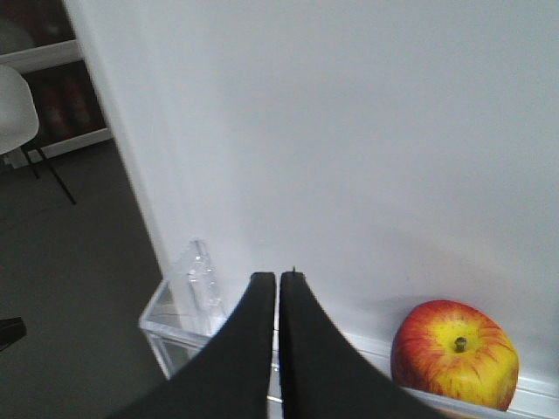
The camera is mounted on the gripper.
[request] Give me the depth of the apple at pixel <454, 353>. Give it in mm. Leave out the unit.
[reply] 246
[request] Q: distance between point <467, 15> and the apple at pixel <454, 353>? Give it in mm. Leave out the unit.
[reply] 177
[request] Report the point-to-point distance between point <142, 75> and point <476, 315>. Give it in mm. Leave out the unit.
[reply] 248
